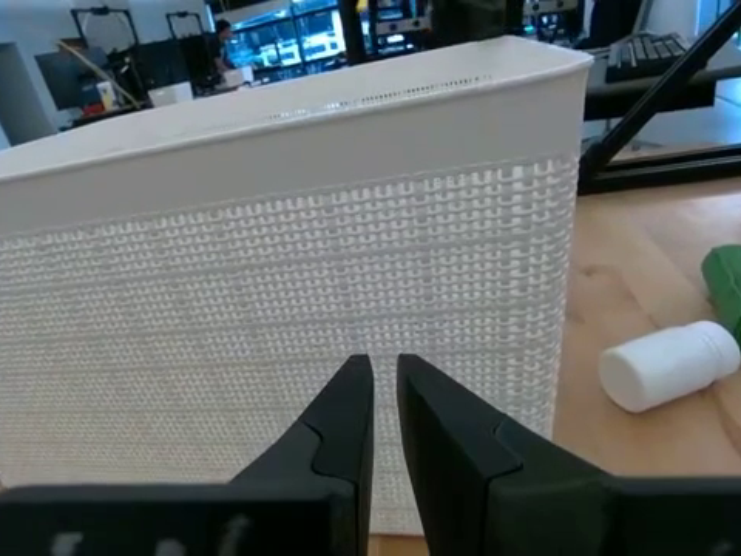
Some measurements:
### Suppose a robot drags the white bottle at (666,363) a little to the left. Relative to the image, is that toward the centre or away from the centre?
toward the centre

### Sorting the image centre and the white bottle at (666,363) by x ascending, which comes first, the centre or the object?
the centre

